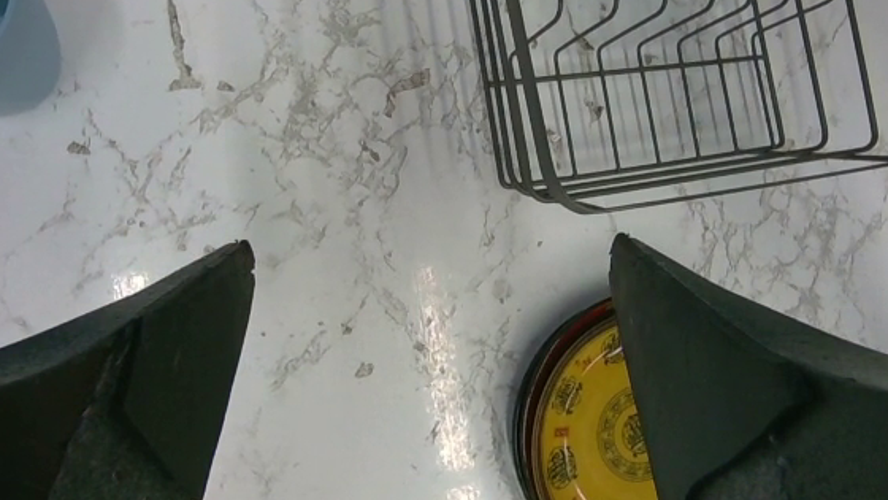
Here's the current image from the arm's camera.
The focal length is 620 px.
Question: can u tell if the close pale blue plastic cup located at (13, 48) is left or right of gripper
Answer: Left!

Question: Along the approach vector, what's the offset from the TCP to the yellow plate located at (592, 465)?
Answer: 1.9 centimetres in the pointing direction.

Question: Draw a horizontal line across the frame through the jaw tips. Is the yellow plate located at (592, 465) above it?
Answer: No.

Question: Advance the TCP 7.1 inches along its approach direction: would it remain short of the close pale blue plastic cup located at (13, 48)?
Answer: no

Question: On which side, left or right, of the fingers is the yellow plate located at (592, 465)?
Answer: Right!

